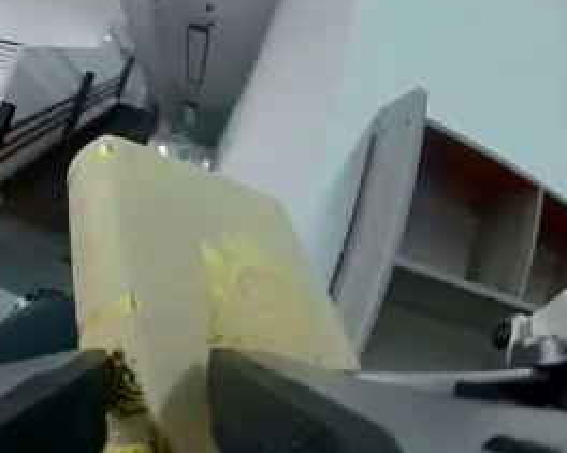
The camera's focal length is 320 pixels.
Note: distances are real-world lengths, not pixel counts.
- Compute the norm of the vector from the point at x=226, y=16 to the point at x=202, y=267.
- About 305.2 cm, straight-line.
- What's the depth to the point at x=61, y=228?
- About 286.6 cm from the camera.
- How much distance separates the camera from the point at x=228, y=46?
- It's 297.0 cm away.
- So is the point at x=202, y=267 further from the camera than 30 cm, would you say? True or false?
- false
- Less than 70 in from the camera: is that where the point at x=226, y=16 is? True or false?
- false
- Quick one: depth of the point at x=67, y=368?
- That's 6.8 cm.
